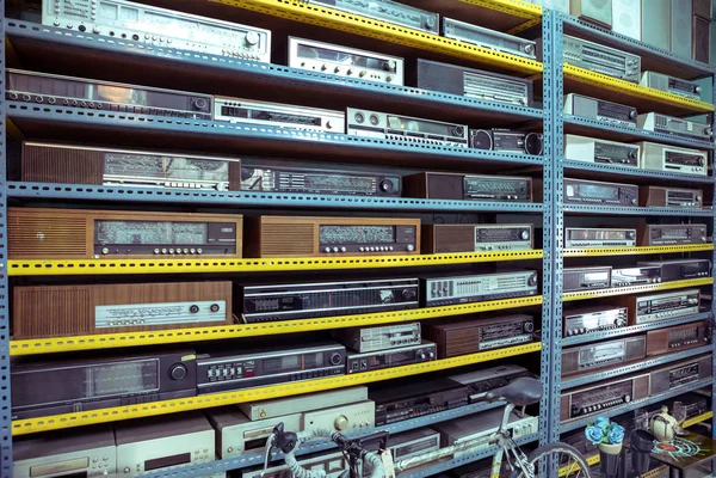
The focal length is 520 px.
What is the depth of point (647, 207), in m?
3.005
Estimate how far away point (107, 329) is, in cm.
170.0
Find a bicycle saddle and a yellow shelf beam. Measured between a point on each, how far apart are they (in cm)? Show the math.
Bicycle saddle: pixel (518, 392), depth ≈ 215.3 cm
Yellow shelf beam: pixel (251, 264), depth ≈ 188.5 cm
Difference in the image plane ≈ 119.2 cm
Depth difference = 215.3 - 188.5 = 26.8 cm
Distance = √(difference in the image plane² + depth difference²) = √(119.2² + 26.8²) = 122.2 cm
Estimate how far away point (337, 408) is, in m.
2.071
